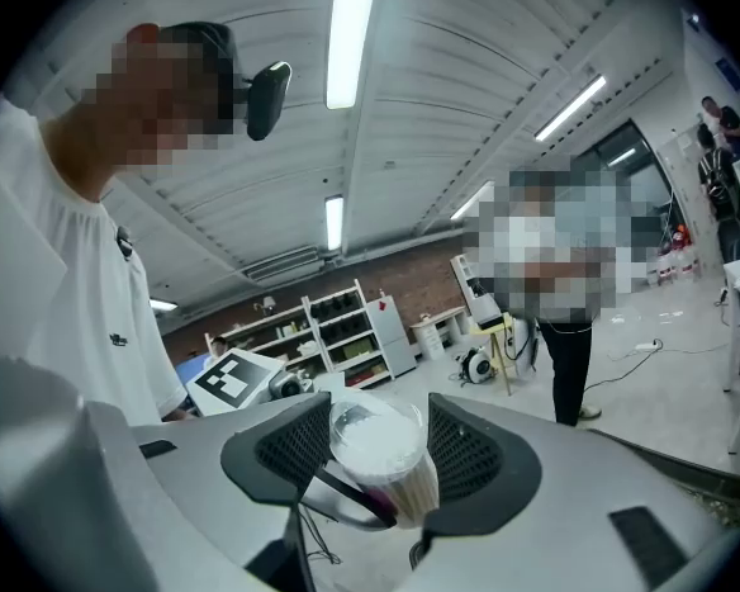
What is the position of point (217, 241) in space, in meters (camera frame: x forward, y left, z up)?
(2.250, 2.141, 0.776)

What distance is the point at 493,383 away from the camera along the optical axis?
6.217 feet

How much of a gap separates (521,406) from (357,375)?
2.882 meters

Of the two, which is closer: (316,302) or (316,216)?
(316,216)

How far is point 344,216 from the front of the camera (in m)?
2.667

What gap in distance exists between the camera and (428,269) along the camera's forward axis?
15.151ft

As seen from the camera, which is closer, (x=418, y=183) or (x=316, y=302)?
(x=418, y=183)

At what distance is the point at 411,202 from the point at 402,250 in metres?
1.443

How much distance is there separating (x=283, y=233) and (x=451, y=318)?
392.1 centimetres

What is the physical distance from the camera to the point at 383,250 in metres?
4.147

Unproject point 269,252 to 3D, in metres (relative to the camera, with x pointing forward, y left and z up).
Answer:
(3.164, 1.791, 0.772)

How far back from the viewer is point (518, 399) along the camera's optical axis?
1.398 metres

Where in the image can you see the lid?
(371, 439)

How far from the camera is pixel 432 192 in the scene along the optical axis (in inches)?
122.58

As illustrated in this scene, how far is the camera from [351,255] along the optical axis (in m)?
4.092

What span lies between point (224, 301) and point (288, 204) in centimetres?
280.9

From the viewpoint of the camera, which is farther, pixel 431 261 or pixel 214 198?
pixel 431 261

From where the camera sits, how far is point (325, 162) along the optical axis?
1831 millimetres
